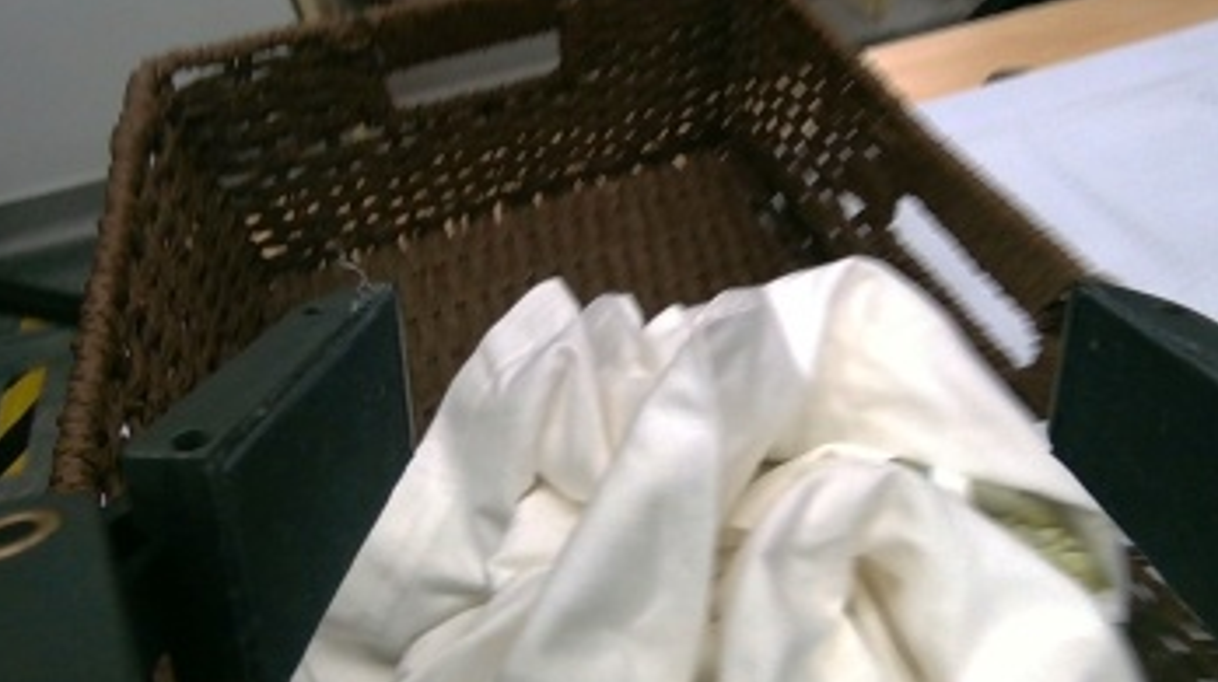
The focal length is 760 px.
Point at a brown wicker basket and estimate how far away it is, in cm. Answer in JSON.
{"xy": [694, 162], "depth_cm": 41.8}
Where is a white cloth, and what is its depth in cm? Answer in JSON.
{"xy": [659, 529], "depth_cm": 17.2}
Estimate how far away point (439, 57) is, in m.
0.339
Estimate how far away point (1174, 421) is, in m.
0.077
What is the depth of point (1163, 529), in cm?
7.9
